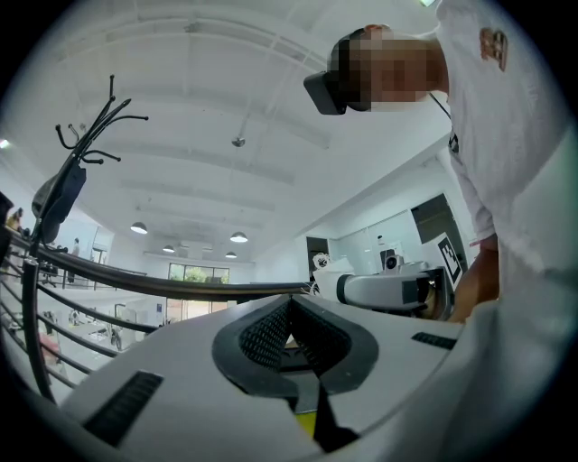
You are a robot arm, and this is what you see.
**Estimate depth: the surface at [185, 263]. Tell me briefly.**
The surface at [185, 263] is at a depth of 682.8 cm.

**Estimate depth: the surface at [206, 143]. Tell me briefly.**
The surface at [206, 143] is at a depth of 288.2 cm.

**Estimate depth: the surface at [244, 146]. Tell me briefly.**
The surface at [244, 146] is at a depth of 316.8 cm.

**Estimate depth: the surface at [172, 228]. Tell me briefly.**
The surface at [172, 228] is at a depth of 606.5 cm.

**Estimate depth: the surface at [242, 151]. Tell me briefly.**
The surface at [242, 151] is at a depth of 330.6 cm.

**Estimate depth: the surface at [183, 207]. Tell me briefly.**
The surface at [183, 207] is at a depth of 500.1 cm.

